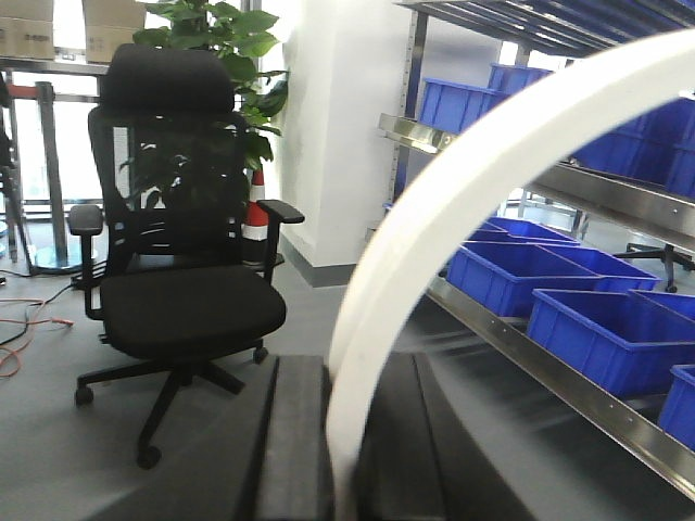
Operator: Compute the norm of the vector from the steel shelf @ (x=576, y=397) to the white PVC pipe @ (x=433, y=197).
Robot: about 1.59 m
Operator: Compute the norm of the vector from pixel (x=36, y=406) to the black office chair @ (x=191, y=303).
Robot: about 0.60 m
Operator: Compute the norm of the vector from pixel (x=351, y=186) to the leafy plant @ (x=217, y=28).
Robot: about 0.88 m
